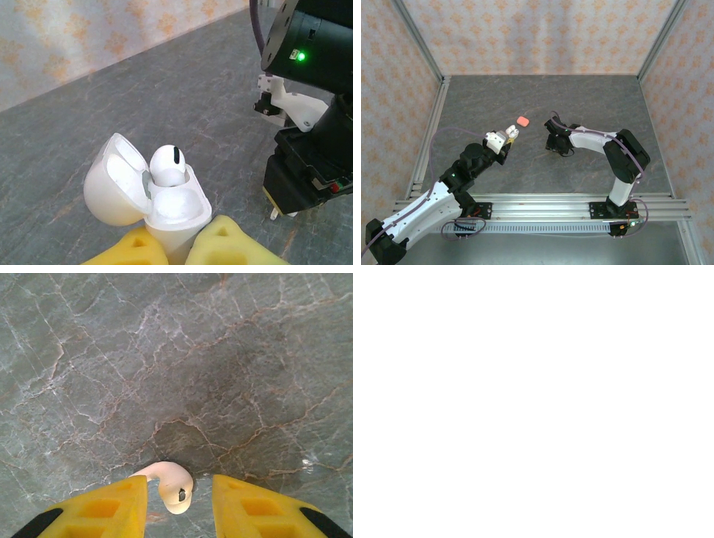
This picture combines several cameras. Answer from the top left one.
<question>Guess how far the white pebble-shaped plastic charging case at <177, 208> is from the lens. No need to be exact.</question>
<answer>It's about 0.09 meters away.</answer>
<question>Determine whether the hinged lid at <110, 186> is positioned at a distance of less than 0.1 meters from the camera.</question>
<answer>Yes</answer>
